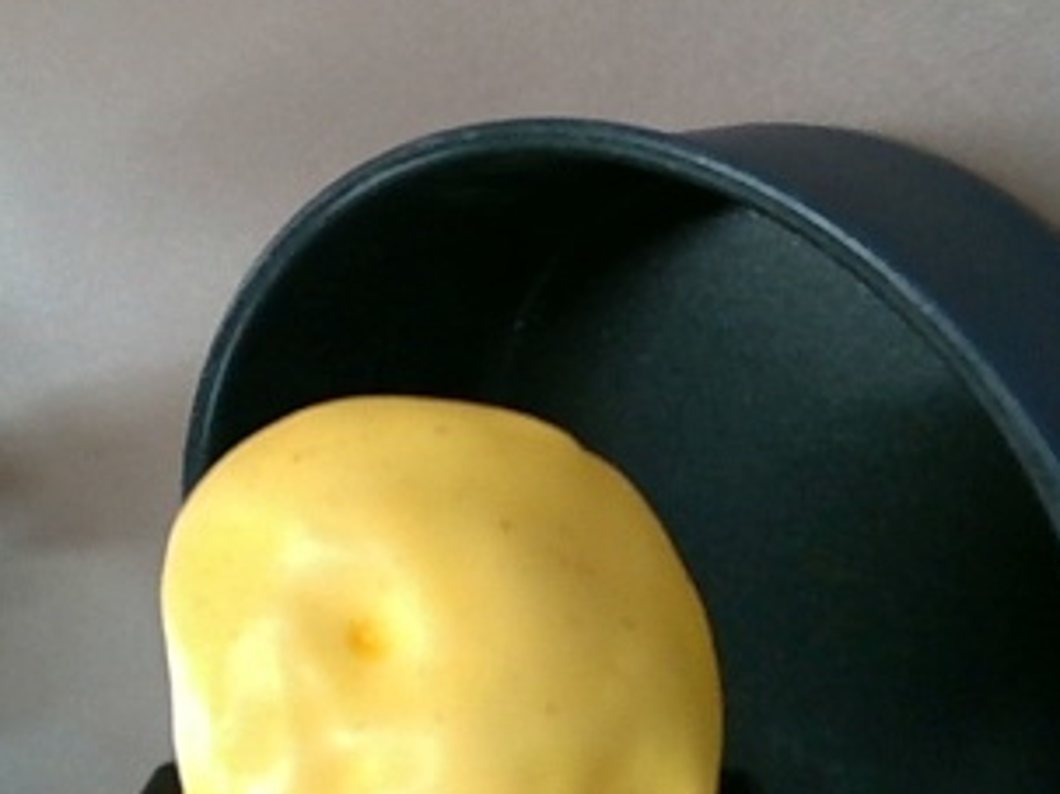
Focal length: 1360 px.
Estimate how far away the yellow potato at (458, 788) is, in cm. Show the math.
Real size ~ 5.4 cm
Edges: (187, 788), (715, 788)
Size in the image = 715 - 187 = 528 px
Distance from the camera = focal length * real size / size in the image = 1360 * 5.4 / 528 = 13.9 cm
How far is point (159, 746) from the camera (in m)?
0.423
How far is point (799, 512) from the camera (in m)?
0.272
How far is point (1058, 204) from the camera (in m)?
0.238
